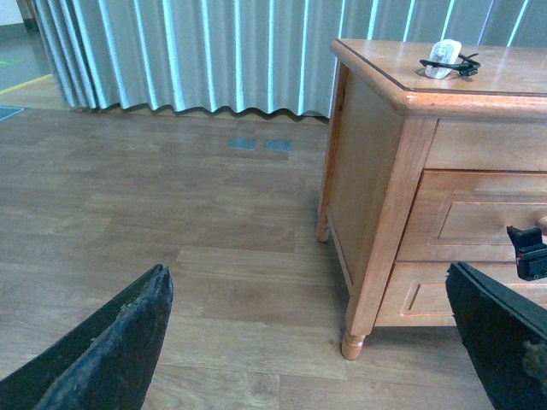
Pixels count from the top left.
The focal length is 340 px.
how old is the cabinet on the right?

Can't tell the cabinet's age from a photo.

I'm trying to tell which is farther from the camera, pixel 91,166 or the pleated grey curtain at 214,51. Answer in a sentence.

Of pixel 91,166 and the pleated grey curtain at 214,51, the one sitting further away is the pleated grey curtain at 214,51.

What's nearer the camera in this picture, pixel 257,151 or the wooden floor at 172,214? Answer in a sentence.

Of pixel 257,151 and the wooden floor at 172,214, the shallower in depth is the wooden floor at 172,214.

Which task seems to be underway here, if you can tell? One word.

Unclear

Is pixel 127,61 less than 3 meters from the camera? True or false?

true

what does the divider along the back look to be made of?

Pleated fabric, by the look of it.

